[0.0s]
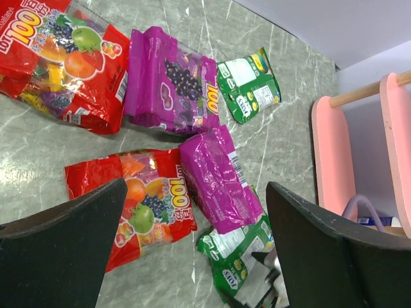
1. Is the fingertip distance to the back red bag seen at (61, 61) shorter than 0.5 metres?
yes
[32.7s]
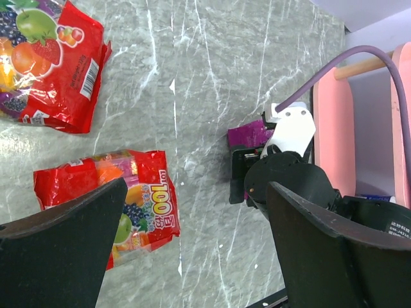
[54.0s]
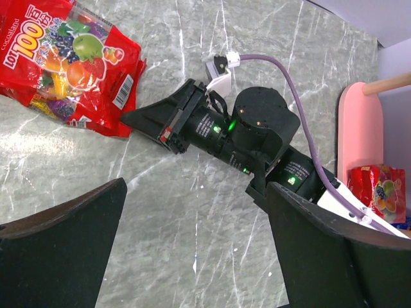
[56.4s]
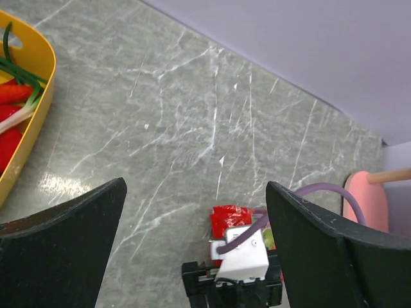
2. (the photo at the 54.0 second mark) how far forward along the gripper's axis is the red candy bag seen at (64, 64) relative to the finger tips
about 0.196 metres
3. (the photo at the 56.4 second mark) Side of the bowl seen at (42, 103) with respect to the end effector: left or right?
left
